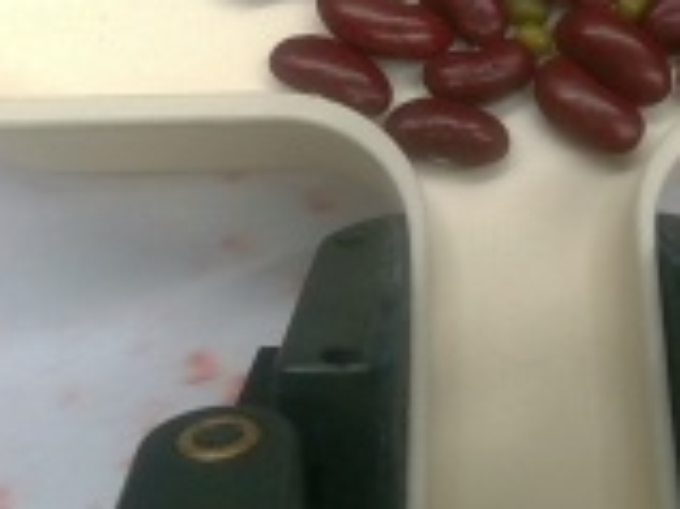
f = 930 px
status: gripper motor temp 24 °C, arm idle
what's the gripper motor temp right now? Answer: 24 °C
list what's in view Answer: red beans, small green beans, cream piece with raised rims, black gripper parts, pale surface with pinkish spots
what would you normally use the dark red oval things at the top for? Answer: cooking and eating
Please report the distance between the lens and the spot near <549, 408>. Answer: The spot near <549, 408> sits about 97 millimetres away.
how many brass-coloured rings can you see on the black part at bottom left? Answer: one
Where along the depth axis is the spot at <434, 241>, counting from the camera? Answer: Close to 106 millimetres.
